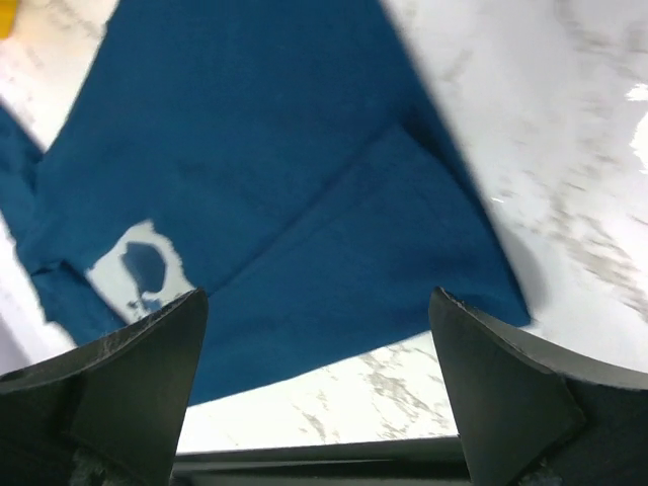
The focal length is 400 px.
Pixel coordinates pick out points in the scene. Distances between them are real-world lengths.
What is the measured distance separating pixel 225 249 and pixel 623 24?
0.273 metres

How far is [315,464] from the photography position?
0.371 metres

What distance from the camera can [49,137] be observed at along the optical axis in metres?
0.407

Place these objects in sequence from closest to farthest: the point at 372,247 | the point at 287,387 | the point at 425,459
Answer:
the point at 372,247 < the point at 425,459 < the point at 287,387

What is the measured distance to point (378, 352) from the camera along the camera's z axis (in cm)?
27.8

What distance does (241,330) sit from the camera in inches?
13.71

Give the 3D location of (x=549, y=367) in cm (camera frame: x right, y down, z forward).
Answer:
(4.5, 2.4, 7.7)

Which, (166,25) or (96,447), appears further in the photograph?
(166,25)

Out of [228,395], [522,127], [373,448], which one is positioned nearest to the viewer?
[522,127]

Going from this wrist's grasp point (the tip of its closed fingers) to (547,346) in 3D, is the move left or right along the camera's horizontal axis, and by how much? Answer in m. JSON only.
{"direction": "right", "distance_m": 0.054}

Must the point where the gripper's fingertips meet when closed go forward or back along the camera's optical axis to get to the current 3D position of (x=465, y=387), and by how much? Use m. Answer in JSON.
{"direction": "back", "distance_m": 0.035}

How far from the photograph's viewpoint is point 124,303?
1.468 ft

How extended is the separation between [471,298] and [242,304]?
0.191 metres

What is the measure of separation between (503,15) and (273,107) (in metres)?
0.133

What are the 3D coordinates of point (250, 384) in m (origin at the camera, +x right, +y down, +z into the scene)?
(-0.067, 0.132, 0.371)

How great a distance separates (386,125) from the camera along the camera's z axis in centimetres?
21.3

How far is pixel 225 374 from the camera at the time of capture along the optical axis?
387 mm

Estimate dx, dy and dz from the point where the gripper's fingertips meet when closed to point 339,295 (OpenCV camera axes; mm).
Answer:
(14, 15, 126)

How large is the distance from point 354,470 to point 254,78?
12.73 inches

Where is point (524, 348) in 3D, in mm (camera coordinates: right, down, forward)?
(46, 24, 89)

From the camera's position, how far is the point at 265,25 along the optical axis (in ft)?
0.746

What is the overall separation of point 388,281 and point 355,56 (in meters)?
0.131

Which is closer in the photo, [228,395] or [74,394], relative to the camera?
[74,394]

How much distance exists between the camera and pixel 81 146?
1.217 ft

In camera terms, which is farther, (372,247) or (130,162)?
(130,162)

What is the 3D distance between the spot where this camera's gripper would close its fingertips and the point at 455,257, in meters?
0.100

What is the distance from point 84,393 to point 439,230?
7.15 inches
